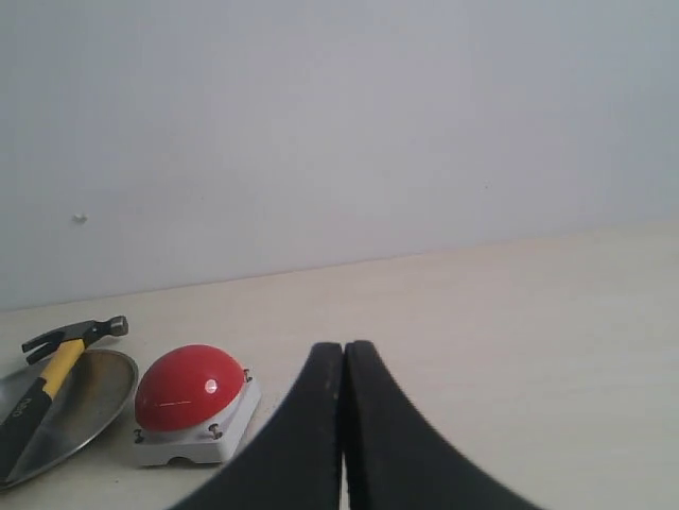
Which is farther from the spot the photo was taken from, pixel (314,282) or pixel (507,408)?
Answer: Pixel (314,282).
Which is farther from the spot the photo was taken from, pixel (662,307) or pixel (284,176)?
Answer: Pixel (284,176).
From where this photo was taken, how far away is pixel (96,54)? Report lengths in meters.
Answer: About 0.635 metres.
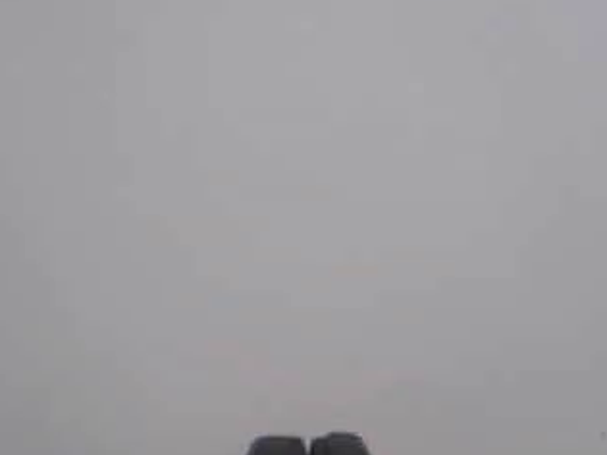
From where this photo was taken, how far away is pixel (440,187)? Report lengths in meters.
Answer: About 0.658 metres.
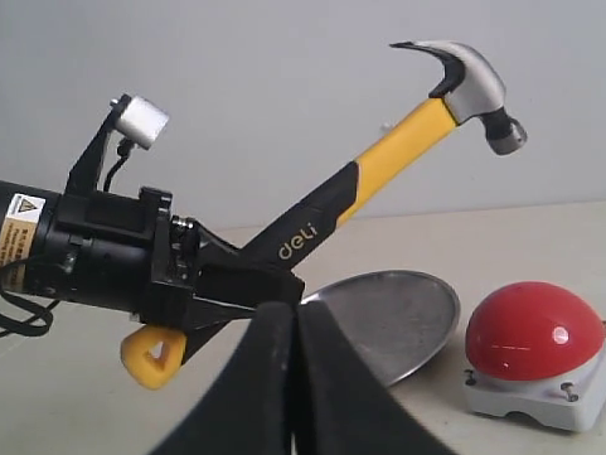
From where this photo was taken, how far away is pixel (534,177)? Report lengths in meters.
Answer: About 0.723 metres.
